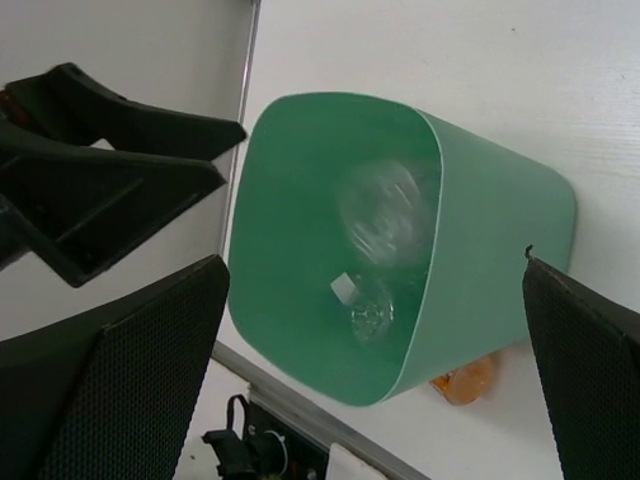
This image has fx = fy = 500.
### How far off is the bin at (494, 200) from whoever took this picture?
Maybe 0.341 meters.

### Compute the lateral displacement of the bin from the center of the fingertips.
0.073 meters right, approximately.

